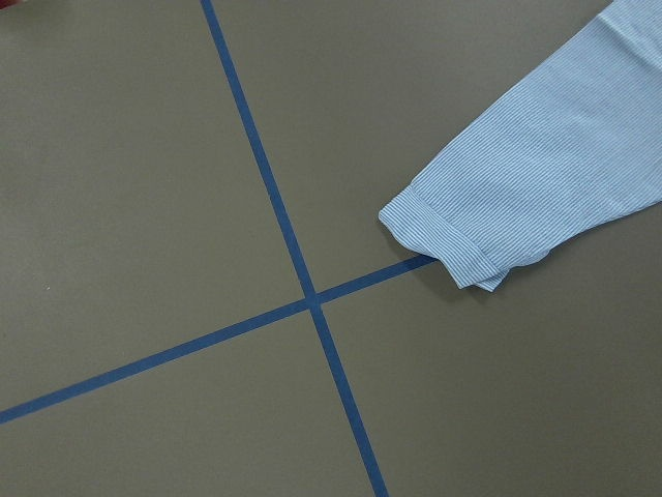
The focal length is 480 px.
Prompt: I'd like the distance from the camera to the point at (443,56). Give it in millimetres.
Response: 453 millimetres

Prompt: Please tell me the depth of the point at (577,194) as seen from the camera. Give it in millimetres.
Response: 413 millimetres

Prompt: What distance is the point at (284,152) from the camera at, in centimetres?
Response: 44.4 centimetres

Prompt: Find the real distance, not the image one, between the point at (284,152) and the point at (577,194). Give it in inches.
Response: 10.2 inches

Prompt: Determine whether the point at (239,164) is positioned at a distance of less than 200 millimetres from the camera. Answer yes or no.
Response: No

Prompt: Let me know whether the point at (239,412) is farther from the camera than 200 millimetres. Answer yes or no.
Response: Yes

